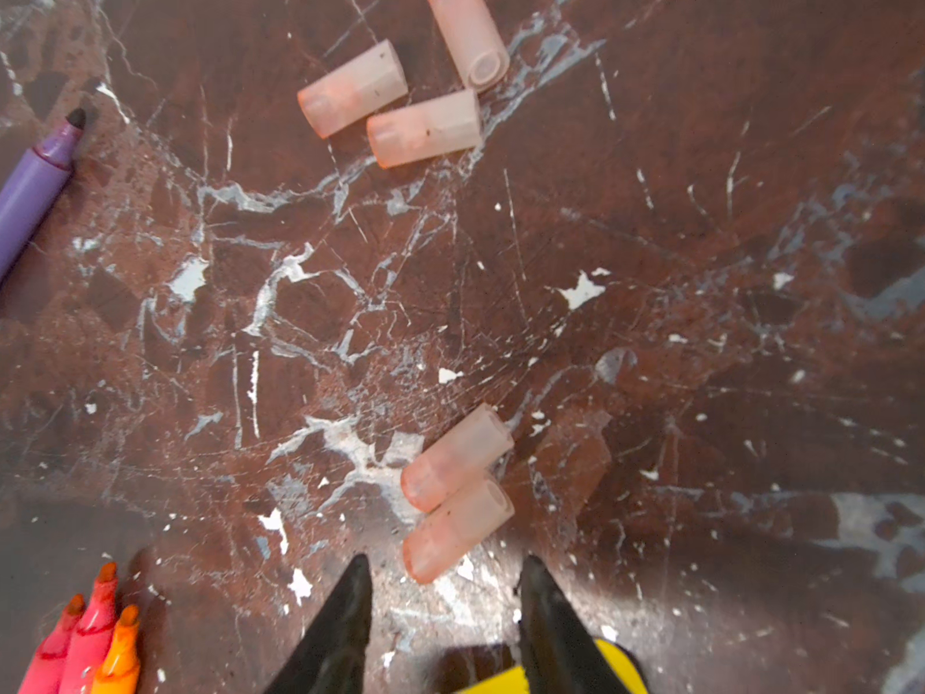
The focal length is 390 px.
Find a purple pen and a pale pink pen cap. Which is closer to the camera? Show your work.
Purple pen: at (44, 169), depth ≈ 17.6 cm
Pale pink pen cap: at (457, 458), depth ≈ 12.2 cm
Comparison: 12.2 < 17.6
Answer: pale pink pen cap
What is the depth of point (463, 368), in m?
0.132
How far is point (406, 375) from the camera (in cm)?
13.8
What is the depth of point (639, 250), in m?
0.117
